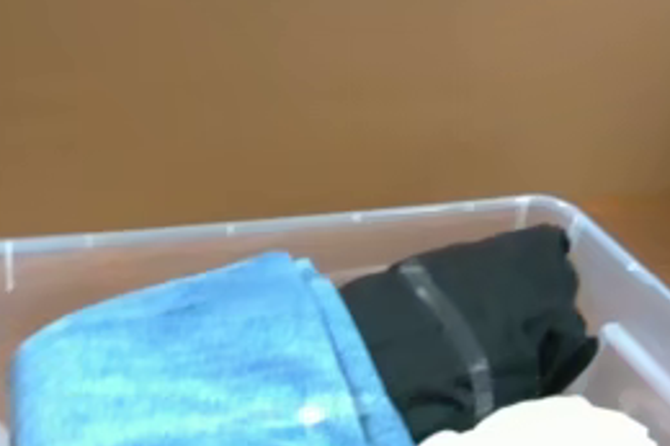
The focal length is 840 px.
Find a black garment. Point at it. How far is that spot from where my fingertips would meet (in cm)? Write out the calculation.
Where the fingertips would meet: pixel (324, 416), depth ≈ 9.5 cm
Black garment: pixel (503, 320), depth ≈ 46.8 cm
Forward = object depth − fingertip depth = 46.8 − 9.5 = 37.3 cm
Right of the fingertips ≈ 9.6 cm
Down from the fingertips ≈ 7.8 cm
Total distance = √(forward² + right² + down²) = √(37.3² + 9.6² + 7.8²) = 39.3 cm
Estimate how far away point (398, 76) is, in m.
0.702
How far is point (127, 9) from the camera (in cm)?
59.3
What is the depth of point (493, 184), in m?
0.801
